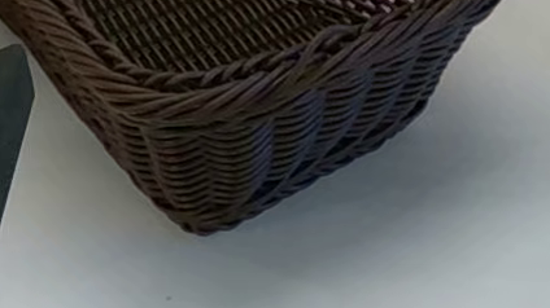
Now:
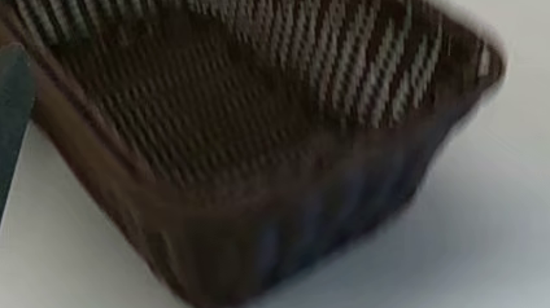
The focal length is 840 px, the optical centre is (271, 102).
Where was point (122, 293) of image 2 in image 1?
[102, 206]
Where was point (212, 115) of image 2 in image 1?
[203, 18]
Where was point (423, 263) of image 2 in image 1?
[435, 176]
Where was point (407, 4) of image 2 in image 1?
out of view
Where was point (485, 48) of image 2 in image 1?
out of view
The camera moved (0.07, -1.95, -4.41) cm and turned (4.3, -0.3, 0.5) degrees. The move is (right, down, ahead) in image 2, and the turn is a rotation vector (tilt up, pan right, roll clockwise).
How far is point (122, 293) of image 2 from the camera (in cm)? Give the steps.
Same point in image 1: (102, 206)
Lens distortion: small
Without the rotation = (102, 206) rotated by (-4.3, 0.3, -0.5) degrees = (106, 272)
Disparity in y = 272 - 293 = -21 px
Pixels from centre = 272 - 102 = 170 px
Depth = (focal length × move down - pixels from centre × move ahead) / disparity = (840 × (-1.95) - 170 × (-4.41)) / (-21) = (-1638 - (-749.7)) / (-21) = -888.3 / (-21) = 42.3 cm
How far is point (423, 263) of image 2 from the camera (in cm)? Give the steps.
Same point in image 1: (435, 176)
Lens distortion: small
Without the rotation = (435, 176) rotated by (-4.3, 0.3, -0.5) degrees = (442, 239)
Disparity in y = 239 - 263 = -24 px
Pixels from centre = 239 - 102 = 137 px
Depth = (focal length × move down - pixels from centre × move ahead) / disparity = (840 × (-1.95) - 137 × (-4.41)) / (-24) = (-1638 - (-604.17)) / (-24) = -1033.83 / (-24) = 43.1 cm
